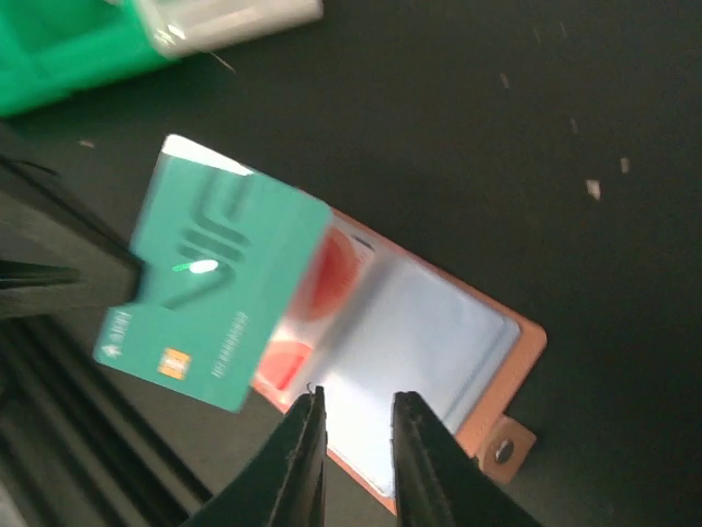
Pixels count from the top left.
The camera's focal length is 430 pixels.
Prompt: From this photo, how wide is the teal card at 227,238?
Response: 0.054 m

